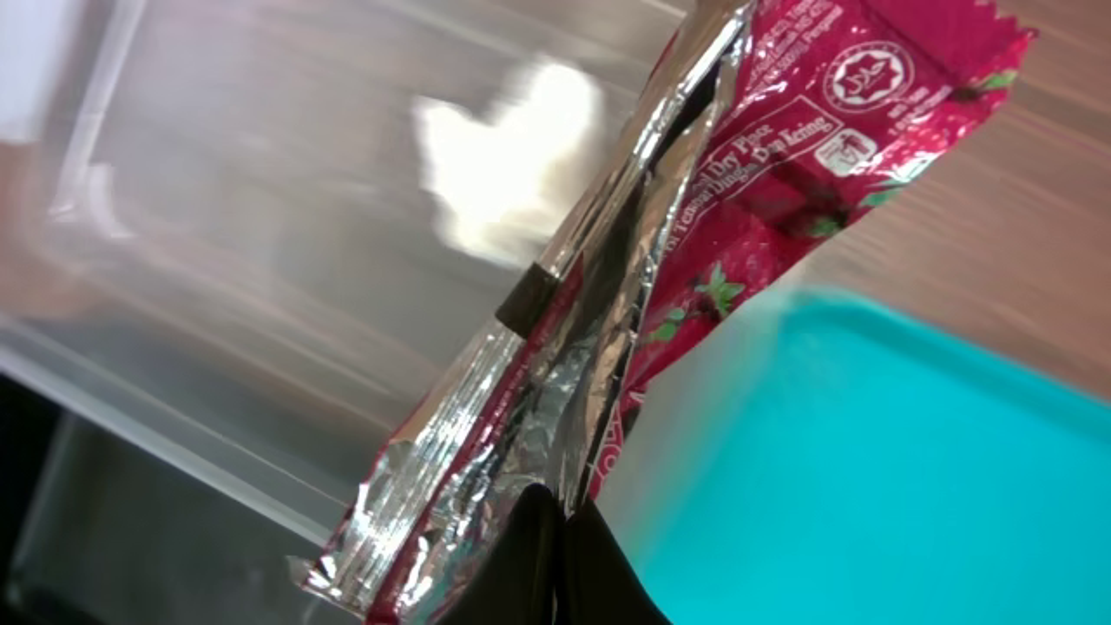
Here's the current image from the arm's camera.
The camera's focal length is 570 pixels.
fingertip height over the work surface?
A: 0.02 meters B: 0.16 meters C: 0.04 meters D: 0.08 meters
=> B
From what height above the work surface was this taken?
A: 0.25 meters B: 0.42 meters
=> A
